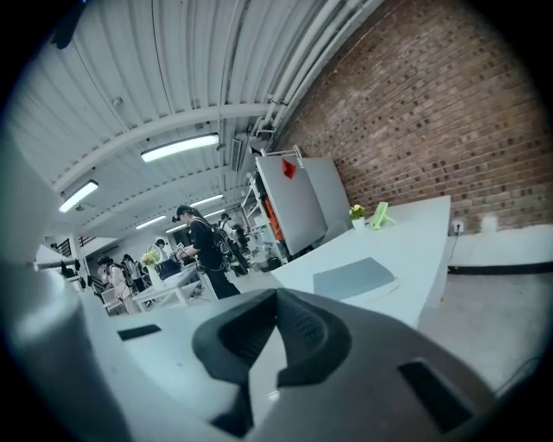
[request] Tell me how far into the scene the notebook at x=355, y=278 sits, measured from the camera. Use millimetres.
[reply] 342
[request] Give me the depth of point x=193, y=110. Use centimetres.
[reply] 136.6
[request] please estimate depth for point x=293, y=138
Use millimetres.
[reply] 2060
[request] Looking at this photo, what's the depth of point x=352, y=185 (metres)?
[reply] 1.440
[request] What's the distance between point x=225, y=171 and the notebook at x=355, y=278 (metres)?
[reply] 4.137
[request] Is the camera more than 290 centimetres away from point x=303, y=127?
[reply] no
